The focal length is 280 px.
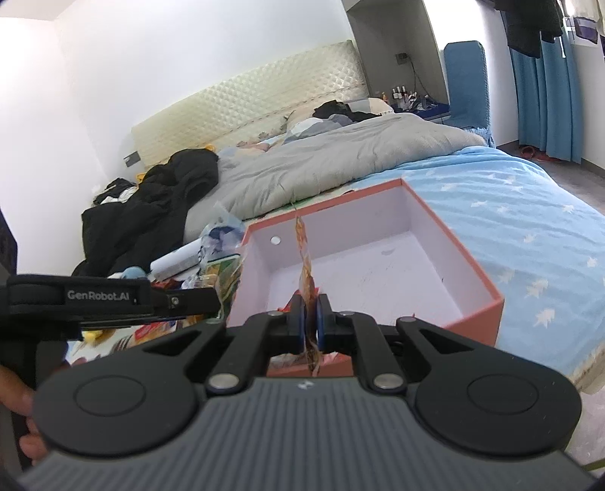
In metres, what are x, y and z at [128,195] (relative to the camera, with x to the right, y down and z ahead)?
(-1.315, -0.287, 1.760)

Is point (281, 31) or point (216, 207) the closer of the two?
point (216, 207)

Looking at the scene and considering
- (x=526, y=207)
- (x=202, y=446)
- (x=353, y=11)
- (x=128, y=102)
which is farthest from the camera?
(x=128, y=102)

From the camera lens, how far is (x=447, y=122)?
1531 mm

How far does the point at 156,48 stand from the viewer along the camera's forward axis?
62.32 inches

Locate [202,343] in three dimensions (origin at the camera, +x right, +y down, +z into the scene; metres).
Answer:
(-0.030, 0.031, 0.072)

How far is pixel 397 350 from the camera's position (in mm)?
82

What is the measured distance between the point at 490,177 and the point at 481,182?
1.55 inches

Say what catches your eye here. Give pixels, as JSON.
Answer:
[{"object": "thin orange packet", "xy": [306, 271]}]

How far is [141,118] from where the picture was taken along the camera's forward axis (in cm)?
182.3

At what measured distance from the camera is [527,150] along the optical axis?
5.550 feet

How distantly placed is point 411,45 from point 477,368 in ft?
7.27

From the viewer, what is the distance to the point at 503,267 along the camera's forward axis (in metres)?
0.36

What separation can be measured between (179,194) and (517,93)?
240.2 cm

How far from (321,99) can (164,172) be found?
4.320 feet

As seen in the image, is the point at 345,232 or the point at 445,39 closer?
the point at 345,232

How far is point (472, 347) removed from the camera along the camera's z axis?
0.209 ft

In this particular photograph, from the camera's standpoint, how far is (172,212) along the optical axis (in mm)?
849
